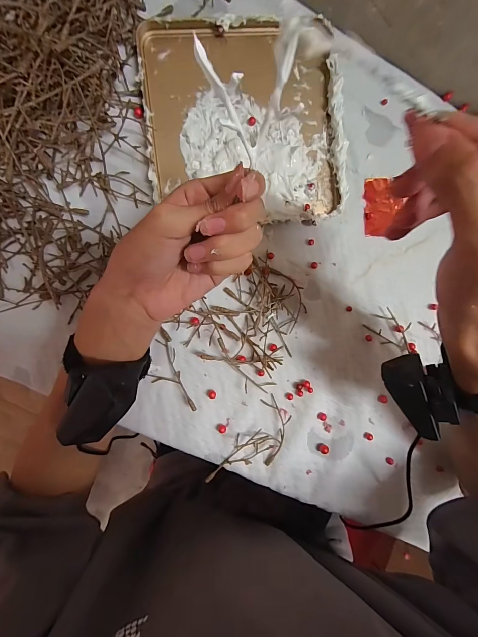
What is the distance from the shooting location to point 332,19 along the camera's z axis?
12.30 inches

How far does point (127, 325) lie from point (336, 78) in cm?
30.5

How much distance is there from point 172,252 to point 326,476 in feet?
0.96

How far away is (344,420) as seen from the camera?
324mm

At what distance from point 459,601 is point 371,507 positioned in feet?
0.33

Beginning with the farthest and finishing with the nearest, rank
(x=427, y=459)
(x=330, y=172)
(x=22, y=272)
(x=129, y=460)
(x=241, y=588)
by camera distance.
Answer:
(x=129, y=460)
(x=427, y=459)
(x=330, y=172)
(x=22, y=272)
(x=241, y=588)

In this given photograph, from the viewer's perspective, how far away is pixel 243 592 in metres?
0.23

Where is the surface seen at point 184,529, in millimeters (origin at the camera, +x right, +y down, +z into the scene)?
(-58, 226, 316)

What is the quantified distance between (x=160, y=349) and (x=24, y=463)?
150 mm

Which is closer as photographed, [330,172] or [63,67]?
[63,67]

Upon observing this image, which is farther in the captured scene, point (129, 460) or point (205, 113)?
point (129, 460)

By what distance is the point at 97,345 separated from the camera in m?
0.23

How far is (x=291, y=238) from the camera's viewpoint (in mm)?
309

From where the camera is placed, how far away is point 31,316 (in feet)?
0.92

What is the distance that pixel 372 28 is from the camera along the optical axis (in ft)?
0.99

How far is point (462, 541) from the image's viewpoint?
250 mm

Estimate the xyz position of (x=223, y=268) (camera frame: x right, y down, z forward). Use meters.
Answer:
(-0.010, -0.033, 0.194)

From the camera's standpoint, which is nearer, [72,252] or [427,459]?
[72,252]

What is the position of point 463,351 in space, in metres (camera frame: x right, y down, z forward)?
(0.133, 0.020, 0.175)

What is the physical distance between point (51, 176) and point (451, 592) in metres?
0.51

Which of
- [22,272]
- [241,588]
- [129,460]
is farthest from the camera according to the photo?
[129,460]

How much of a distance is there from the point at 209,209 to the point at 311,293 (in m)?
0.17

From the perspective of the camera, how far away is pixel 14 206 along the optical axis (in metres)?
0.26
